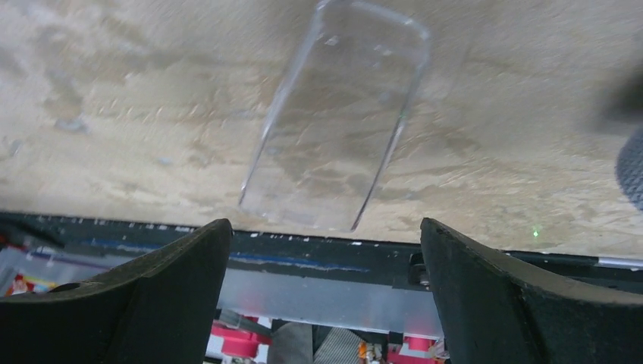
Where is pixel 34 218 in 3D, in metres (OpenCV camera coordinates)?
(-0.307, 0.034, 0.340)

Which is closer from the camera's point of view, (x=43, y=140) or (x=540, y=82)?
(x=540, y=82)

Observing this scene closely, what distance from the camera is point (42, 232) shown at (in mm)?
378

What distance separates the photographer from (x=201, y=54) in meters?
0.121

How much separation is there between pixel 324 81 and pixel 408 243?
0.580ft

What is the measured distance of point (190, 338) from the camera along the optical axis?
105 millimetres

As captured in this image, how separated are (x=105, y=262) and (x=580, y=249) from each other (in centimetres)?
54.9

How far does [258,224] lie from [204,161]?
0.095 m

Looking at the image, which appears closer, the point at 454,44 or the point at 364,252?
the point at 454,44

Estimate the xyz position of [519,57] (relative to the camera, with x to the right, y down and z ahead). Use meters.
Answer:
(0.062, -0.041, 0.105)

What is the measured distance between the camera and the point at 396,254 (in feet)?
0.919

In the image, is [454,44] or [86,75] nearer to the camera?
[454,44]

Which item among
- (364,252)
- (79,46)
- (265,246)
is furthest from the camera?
(265,246)

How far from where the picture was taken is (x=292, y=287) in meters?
0.433

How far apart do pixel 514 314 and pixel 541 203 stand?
0.133m

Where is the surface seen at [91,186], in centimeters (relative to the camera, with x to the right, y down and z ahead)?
(-18.0, 0.0, 24.8)

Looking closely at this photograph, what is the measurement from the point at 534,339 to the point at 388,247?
0.666 feet

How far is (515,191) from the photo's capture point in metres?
0.175

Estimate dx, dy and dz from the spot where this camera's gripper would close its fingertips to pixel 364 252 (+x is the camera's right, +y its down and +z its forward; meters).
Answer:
(0.034, 0.031, 0.138)

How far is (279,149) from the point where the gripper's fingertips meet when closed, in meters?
0.055

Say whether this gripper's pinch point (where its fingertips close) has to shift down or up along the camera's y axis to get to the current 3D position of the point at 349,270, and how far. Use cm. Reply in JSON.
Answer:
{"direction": "down", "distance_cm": 5.6}

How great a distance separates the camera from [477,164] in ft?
0.520

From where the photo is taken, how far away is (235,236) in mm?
298

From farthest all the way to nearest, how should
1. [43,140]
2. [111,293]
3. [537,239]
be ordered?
[537,239]
[43,140]
[111,293]

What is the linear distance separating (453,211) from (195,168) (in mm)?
161

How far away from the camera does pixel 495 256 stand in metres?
0.098

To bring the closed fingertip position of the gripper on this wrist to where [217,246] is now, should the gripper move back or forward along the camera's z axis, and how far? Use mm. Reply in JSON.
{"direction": "back", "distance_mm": 18}
